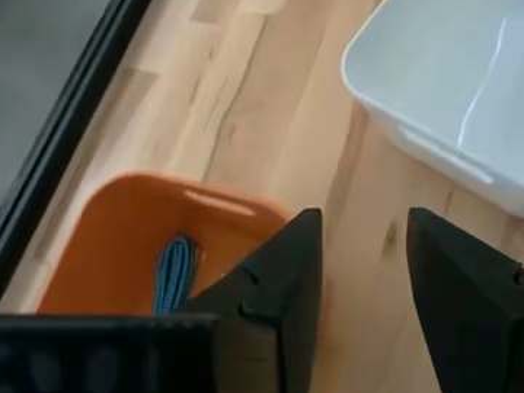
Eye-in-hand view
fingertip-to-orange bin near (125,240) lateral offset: 5.1 inches to the left
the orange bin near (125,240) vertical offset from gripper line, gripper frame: 3.9 inches down
